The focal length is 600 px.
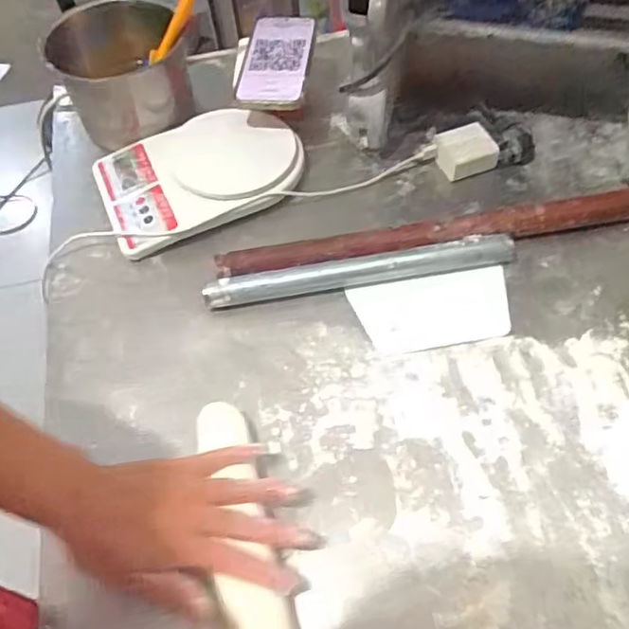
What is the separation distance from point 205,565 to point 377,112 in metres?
0.472

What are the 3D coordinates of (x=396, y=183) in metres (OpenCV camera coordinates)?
(0.089, -0.143, 0.653)

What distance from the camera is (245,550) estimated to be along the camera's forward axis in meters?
0.411

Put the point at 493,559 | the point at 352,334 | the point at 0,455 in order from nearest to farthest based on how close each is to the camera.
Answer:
the point at 0,455
the point at 493,559
the point at 352,334

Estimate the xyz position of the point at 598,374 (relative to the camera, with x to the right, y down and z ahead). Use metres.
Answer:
(0.243, 0.052, 0.514)

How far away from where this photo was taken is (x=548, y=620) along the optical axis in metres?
0.409

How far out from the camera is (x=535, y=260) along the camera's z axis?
0.583m

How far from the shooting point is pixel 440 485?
0.468 m

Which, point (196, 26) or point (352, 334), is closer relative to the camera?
point (352, 334)

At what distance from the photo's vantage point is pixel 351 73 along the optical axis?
2.046 feet

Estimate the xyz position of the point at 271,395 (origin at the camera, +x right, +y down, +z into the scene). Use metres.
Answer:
(-0.037, 0.070, 0.520)

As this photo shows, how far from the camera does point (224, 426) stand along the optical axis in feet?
1.666

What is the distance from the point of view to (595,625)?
406 millimetres

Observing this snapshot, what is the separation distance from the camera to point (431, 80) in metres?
0.696

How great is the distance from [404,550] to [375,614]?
4.8 cm

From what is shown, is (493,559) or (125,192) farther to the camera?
(125,192)

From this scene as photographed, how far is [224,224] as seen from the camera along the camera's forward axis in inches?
24.48

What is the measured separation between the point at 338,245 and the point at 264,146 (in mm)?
180

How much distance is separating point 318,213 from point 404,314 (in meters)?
0.156

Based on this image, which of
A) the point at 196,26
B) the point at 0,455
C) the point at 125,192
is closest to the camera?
the point at 0,455

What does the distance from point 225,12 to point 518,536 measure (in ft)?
3.265

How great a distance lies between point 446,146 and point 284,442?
1.182 feet

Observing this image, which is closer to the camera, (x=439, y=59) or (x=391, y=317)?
(x=391, y=317)
